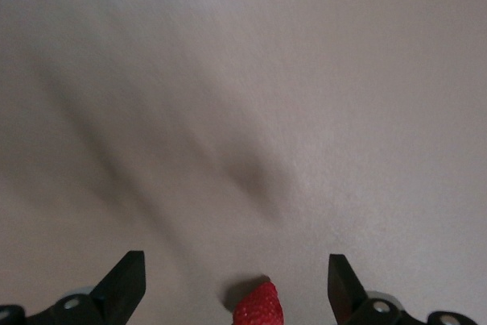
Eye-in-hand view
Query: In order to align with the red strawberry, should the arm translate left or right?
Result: right
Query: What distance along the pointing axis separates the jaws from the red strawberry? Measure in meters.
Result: approx. 0.020m
